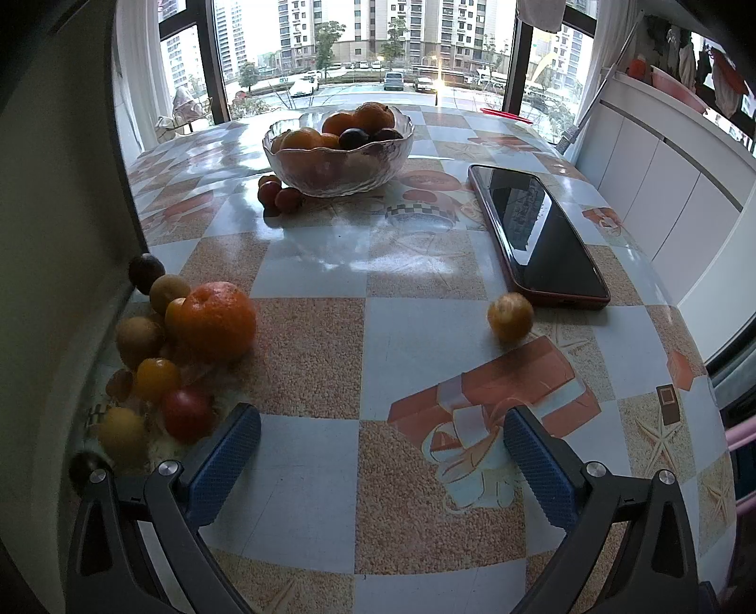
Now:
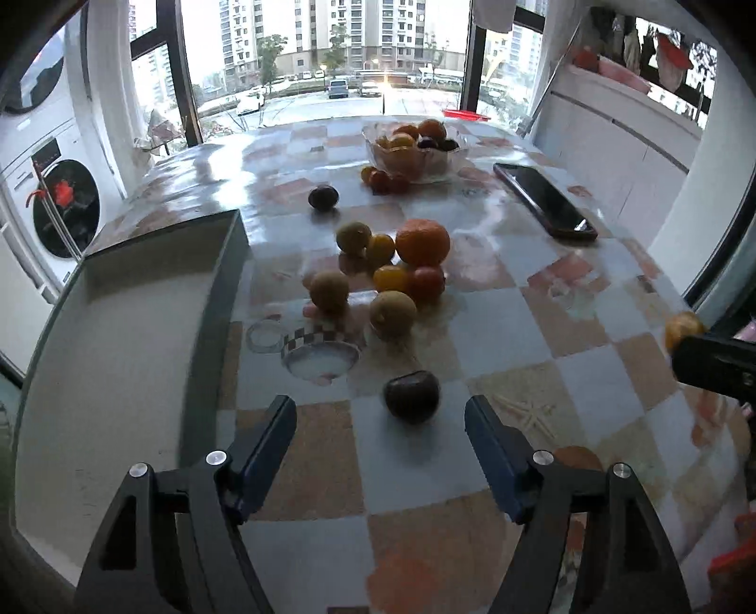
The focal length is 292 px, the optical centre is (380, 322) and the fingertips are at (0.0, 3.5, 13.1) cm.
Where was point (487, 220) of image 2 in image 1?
[392, 259]
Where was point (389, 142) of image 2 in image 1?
[282, 141]
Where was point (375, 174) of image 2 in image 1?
[267, 186]
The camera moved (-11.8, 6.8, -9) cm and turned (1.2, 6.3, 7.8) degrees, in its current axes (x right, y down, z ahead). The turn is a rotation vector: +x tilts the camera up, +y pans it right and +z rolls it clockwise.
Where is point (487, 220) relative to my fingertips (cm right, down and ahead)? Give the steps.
Same point in image 1: (392, 259)
Lens distortion: too large to triangulate
Estimated depth ~ 25.6 cm
Right of the camera ~ 10.4 cm
Down from the camera ~ -9.8 cm
From the fingertips = (right, down, depth) - fingertips = (10.4, -9.8, 25.6) - (0.0, 3.5, 13.1) = (10.4, -13.3, 12.5) cm
Is that point where the fingertips would close? no
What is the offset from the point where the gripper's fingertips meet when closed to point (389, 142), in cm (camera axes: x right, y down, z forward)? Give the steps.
Same point in image 1: (282, 141)
Lens distortion: too large to triangulate
Estimated depth ~ 26.3 cm
Right of the camera ~ 0.9 cm
Down from the camera ~ -18.8 cm
From the fingertips = (right, down, depth) - fingertips = (0.9, -18.8, 26.3) - (0.0, 3.5, 13.1) = (0.9, -22.3, 13.2) cm
Is that point where the fingertips would close? no
